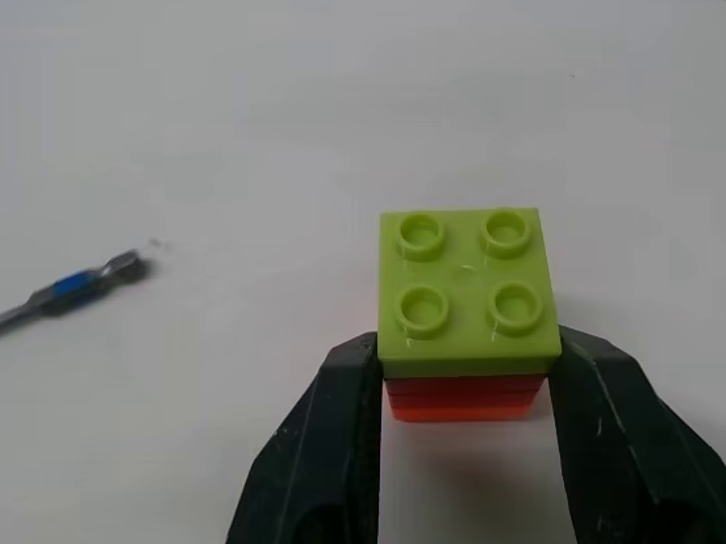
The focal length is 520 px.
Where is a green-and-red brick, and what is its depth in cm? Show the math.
Location: (467, 310)
Opposite edges: (379, 317), (555, 312)
Span in pixels = sqrt((555 - 379)^2 + (317 - 312)^2) = 176 px
Physical span: about 3.0 cm
Distance from the camera = focal length * physical span / span in pixels = 520 * 3.0 / 176 = 8.9 cm
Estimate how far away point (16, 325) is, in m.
0.133
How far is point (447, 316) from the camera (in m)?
0.085
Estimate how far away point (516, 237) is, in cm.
9.6
